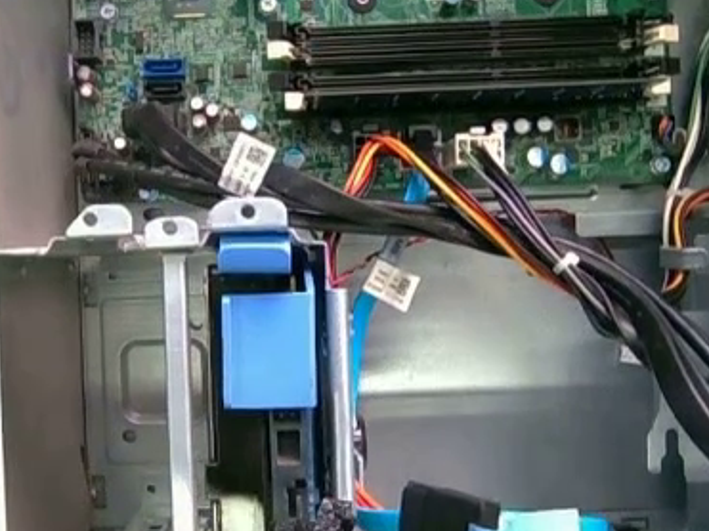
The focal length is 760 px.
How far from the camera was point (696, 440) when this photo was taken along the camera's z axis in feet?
0.72

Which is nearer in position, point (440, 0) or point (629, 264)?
point (440, 0)

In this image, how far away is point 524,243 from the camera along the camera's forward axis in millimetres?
266

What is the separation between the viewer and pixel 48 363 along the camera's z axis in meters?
0.26

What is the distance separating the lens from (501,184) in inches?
10.69

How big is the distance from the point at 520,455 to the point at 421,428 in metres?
0.04

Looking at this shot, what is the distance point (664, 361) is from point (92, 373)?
0.22 metres

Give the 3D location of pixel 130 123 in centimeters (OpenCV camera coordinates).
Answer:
(-8.0, -5.1, 26.4)

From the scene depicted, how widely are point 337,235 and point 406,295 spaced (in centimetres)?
3.2

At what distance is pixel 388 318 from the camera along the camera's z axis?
1.088 ft

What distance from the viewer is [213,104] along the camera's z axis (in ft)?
0.98

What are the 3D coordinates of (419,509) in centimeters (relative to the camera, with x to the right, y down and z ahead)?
(1.0, 4.0, 12.7)

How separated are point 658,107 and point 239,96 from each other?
0.561ft

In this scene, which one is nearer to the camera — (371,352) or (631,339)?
(631,339)

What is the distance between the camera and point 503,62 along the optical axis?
1.029ft

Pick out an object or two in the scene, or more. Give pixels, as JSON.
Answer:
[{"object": "black cables", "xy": [549, 268]}]

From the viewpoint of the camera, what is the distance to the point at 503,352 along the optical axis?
0.34 meters

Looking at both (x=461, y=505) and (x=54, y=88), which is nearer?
(x=461, y=505)
